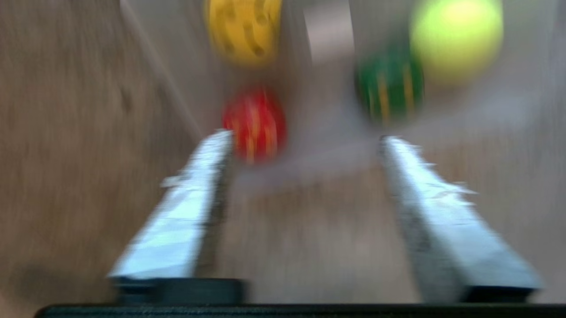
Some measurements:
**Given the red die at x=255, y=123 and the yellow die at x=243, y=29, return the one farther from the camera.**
The red die.

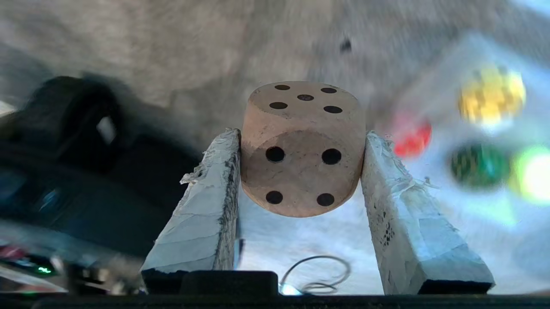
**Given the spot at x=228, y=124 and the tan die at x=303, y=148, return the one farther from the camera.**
The spot at x=228, y=124.

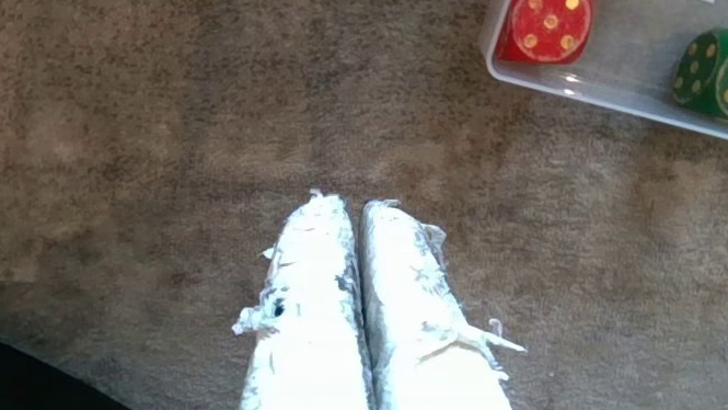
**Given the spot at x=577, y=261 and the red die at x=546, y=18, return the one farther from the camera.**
The spot at x=577, y=261.

